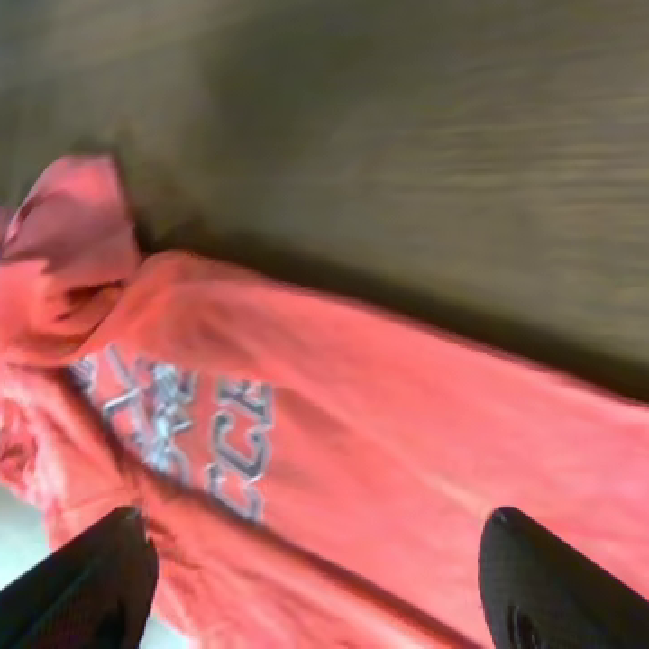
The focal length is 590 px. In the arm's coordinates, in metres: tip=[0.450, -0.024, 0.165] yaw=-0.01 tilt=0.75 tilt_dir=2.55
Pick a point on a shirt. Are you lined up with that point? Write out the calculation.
Shirt: pixel (466, 487)
Where the gripper would land if it went straight down: (575, 403)
Offset right in the image ≈ -0.045 m
Offset up in the image ≈ -0.042 m
Image right, in the arm's axes = (cos(yaw), sin(yaw)) = (cos(-0.01), sin(-0.01)) = (1.000, -0.010)
Image up, in the arm's axes = (-sin(yaw), cos(yaw)) = (0.010, 1.000)
Move = offset right * image right + offset up * image up = -0.045 * (1.000, -0.010) + (-0.042) * (0.010, 1.000) = (-0.045, -0.042) m
Goal = tip + move = (0.450, -0.024) + (-0.045, -0.042) = (0.405, -0.066) m
Distance to move = sqrt((-0.045)^2 + (-0.042)^2) = 0.062 m
Lined up (within 0.02 m)? 0.062 >= 0.02, so no
